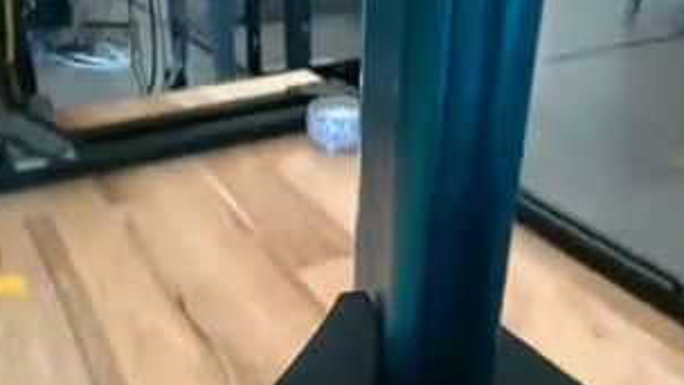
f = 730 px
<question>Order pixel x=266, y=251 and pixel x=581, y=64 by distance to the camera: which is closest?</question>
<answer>pixel x=266, y=251</answer>
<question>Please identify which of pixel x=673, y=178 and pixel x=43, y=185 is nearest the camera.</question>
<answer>pixel x=43, y=185</answer>
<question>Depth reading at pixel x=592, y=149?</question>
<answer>3.31 m</answer>
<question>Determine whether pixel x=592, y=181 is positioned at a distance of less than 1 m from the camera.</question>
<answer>no</answer>
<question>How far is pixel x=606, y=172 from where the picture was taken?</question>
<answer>3.09 m</answer>
